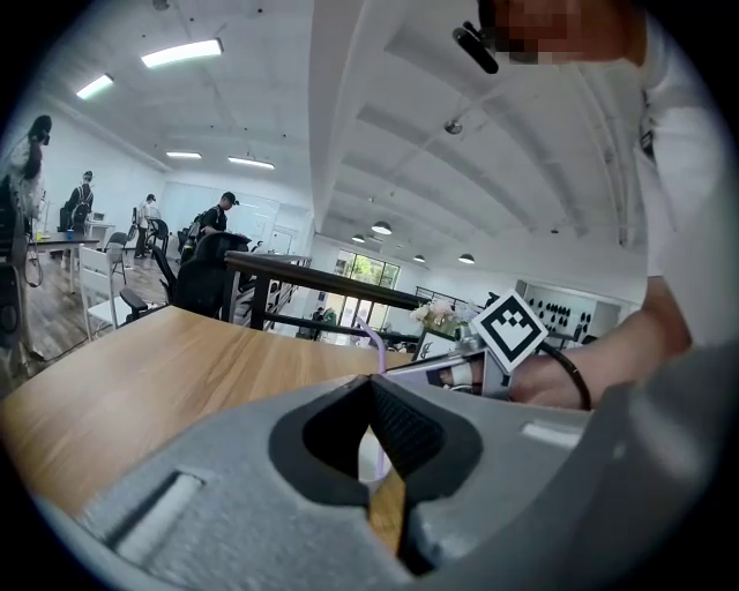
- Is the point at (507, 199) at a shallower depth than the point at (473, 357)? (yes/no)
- No
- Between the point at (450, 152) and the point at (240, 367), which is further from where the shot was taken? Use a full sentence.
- Between the point at (240, 367) and the point at (450, 152), the more distant from the lens is the point at (450, 152).
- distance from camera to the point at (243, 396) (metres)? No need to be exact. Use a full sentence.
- From the lens, the point at (243, 396) is about 0.29 metres away.
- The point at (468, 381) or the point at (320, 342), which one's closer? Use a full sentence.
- Out of the point at (320, 342) and the point at (468, 381), closest to the camera is the point at (468, 381).
